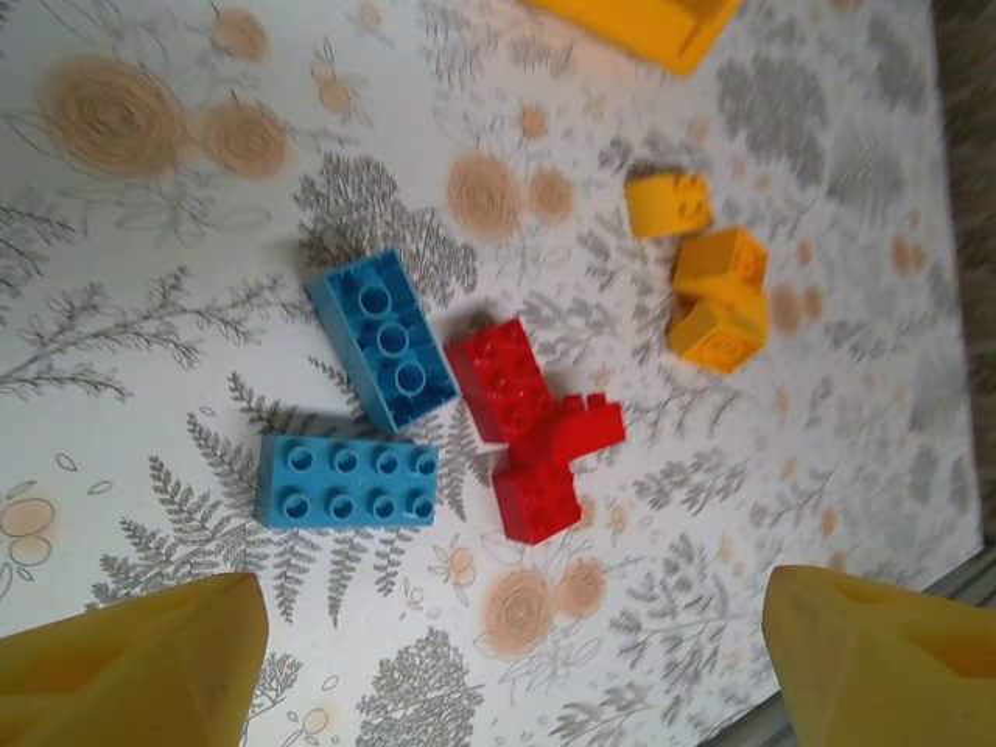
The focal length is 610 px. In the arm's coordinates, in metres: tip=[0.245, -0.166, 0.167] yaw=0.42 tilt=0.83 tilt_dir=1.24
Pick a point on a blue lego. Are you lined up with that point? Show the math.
Blue lego: pixel (371, 315)
Going straight down, the gripper lands at: (271, 518)
Gap right in the picture ≈ 0.032 m
Gap up in the picture ≈ 0.072 m
Picture right, in the arm's axes = (cos(yaw), sin(yaw)) = (cos(0.42), sin(0.42)) = (0.913, 0.408)
Picture up, in the arm's axes = (-sin(yaw), cos(yaw)) = (-0.408, 0.913)
Move = gap right × picture right + gap up × picture up = 0.032 × (0.913, 0.408) + 0.072 × (-0.408, 0.913) = (0.000, 0.079) m
Target = tip + move = (0.245, -0.166) + (0.000, 0.079) = (0.245, -0.087) m
Distance to move = √(0.000² + 0.079²) = 0.079 m
Lined up (within 0.02 m)? 0.079 ≥ 0.02, so no
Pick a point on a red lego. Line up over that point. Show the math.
Red lego: pixel (495, 369)
Going straight down, the gripper lands at: (271, 518)
Gap right in the picture ≈ 0.090 m
Gap up in the picture ≈ 0.055 m
Picture right, in the arm's axes = (cos(yaw), sin(yaw)) = (cos(0.42), sin(0.42)) = (0.913, 0.408)
Picture up, in the arm's axes = (-sin(yaw), cos(yaw)) = (-0.408, 0.913)
Move = gap right × picture right + gap up × picture up = 0.090 × (0.913, 0.408) + 0.055 × (-0.408, 0.913) = (0.060, 0.087) m
Target = tip + move = (0.245, -0.166) + (0.060, 0.087) = (0.305, -0.079) m
Distance to move = √(0.060² + 0.087²) = 0.106 m
Lined up already (within 0.02 m)? 0.106 ≥ 0.02, so no
